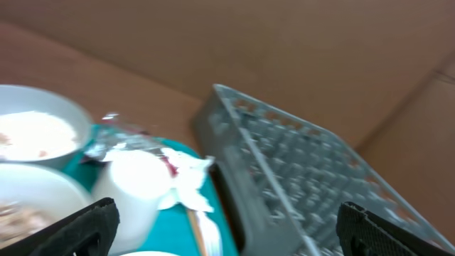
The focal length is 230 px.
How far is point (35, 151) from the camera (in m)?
0.25
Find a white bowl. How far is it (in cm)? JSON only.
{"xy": [35, 185], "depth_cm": 20.0}
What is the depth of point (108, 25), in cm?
49.0
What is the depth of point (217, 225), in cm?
31.3
